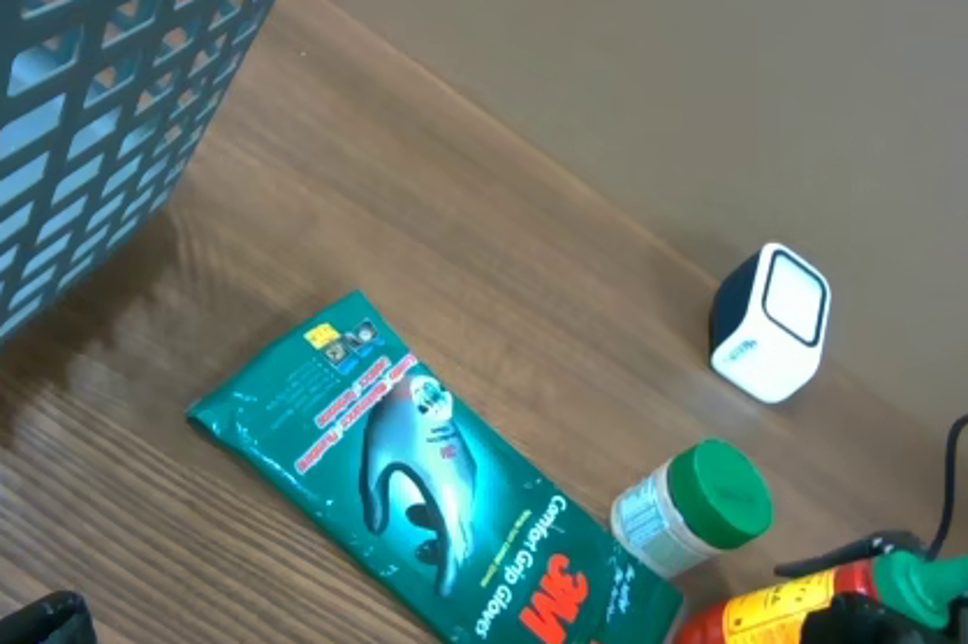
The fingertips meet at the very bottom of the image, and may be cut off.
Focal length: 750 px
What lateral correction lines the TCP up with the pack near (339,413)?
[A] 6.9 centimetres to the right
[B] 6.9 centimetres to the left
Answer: B
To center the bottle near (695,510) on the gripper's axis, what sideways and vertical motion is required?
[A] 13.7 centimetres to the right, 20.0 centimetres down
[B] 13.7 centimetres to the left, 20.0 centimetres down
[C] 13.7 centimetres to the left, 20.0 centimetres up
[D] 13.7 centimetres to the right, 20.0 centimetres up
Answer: A
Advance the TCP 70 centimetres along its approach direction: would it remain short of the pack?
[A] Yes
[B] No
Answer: B
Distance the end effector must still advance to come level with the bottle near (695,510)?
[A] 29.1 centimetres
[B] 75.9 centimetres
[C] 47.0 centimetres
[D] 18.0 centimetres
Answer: A
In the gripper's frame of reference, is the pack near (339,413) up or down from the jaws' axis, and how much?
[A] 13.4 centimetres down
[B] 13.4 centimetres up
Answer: A
